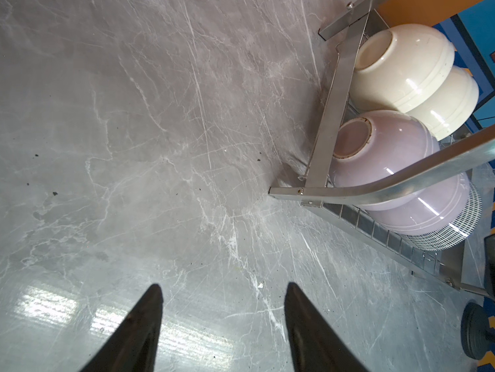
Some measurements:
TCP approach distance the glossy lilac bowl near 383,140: 0.150 m
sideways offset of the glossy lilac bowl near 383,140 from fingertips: right: 0.159 m
